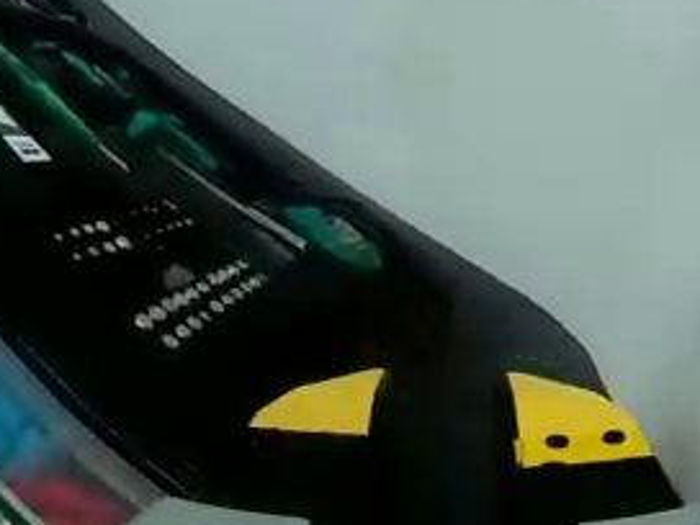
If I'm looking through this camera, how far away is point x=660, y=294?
Point x=660, y=294 is at a depth of 53.8 cm.

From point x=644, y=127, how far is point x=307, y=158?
Point x=307, y=158 lies at a distance from point x=644, y=127 of about 37.0 cm.

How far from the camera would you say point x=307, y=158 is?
The camera sees point x=307, y=158 at a depth of 59.3 cm.

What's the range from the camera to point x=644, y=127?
The z-distance from the camera to point x=644, y=127 is 50.4 cm.

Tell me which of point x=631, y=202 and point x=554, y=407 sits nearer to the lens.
Of point x=554, y=407 and point x=631, y=202, the one nearer the lens is point x=554, y=407.

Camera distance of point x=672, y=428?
Point x=672, y=428 is at a depth of 56.4 cm.

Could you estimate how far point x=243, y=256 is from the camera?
The depth of point x=243, y=256 is 22.3 cm.

